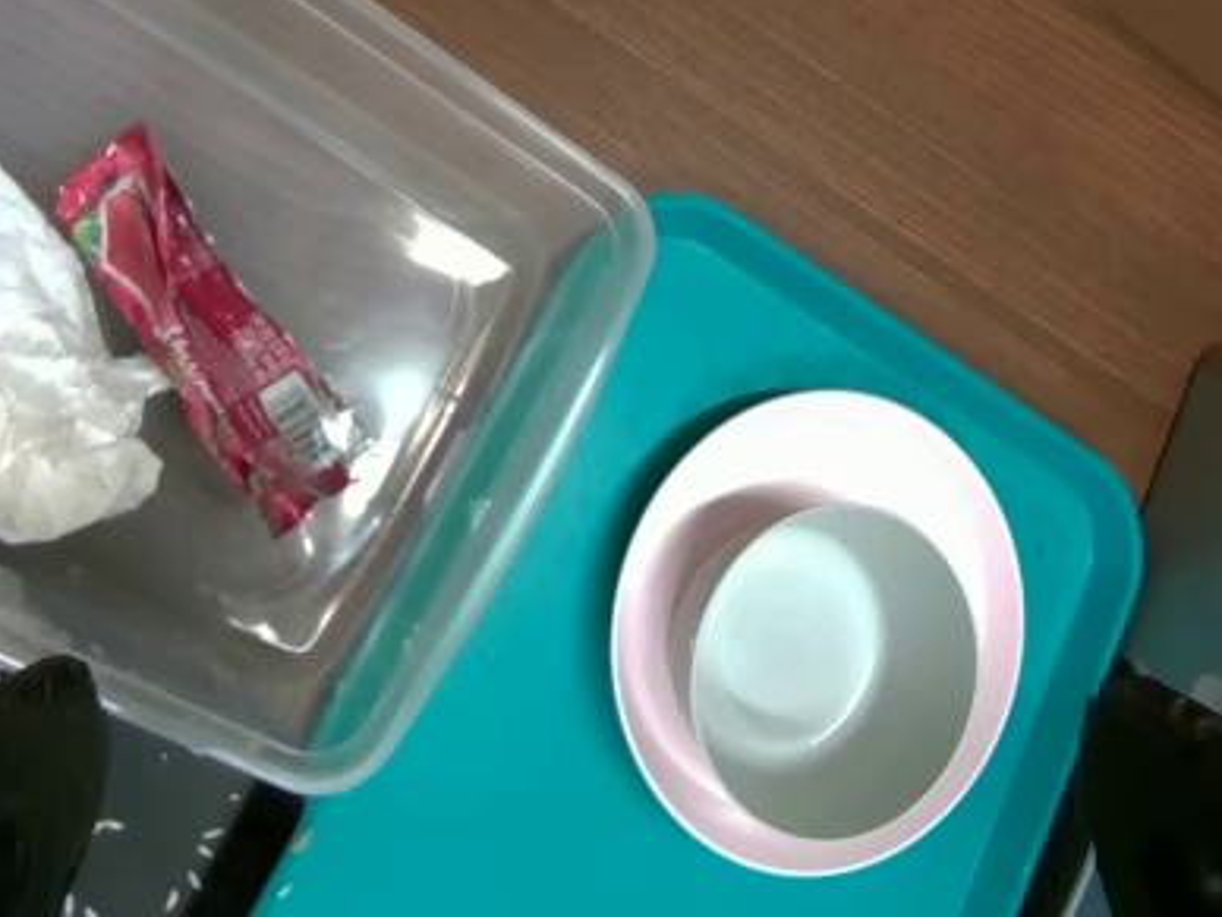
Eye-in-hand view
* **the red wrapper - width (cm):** 3.4
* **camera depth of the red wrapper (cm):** 32.1
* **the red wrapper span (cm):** 12.7
